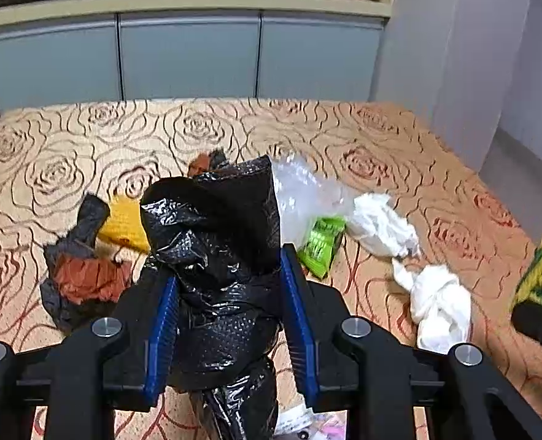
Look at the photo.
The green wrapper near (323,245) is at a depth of 294 millimetres.
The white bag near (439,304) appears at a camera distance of 247 millimetres.
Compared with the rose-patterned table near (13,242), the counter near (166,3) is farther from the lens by 483 millimetres.
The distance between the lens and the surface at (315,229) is 302 millimetres.
